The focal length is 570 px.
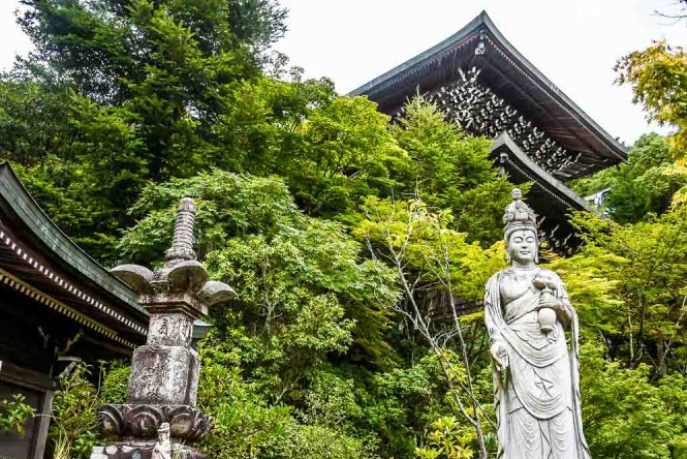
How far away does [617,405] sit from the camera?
28.0 feet

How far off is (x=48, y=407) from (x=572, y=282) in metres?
8.19

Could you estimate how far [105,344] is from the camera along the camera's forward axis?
865 cm

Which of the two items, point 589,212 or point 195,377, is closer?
point 195,377

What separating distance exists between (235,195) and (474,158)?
6.81 m

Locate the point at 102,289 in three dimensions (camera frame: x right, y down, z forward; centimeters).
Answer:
(-290, 73, 694)

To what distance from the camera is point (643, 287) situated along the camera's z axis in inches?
478

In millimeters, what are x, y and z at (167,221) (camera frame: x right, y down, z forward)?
(-2993, -131, 9818)

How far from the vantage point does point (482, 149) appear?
1483cm

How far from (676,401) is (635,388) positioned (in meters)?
1.96

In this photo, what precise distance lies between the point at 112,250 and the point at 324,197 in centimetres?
462

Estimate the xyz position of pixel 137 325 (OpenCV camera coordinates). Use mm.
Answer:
(-2836, 1320, 7931)

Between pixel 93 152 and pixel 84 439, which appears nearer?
pixel 84 439

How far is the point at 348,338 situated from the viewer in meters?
9.65

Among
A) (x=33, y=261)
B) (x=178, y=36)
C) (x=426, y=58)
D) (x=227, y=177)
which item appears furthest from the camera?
(x=426, y=58)

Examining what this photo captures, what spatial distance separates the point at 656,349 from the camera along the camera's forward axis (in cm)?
1443

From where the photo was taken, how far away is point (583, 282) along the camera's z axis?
931 centimetres

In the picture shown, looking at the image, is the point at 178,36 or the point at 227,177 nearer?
the point at 227,177

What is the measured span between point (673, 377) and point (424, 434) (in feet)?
15.9

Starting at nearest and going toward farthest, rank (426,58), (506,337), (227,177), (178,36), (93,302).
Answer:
(506,337)
(93,302)
(227,177)
(178,36)
(426,58)

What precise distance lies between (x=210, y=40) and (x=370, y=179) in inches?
210

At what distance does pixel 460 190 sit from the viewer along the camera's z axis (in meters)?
14.2

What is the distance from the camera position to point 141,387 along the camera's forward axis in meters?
4.98
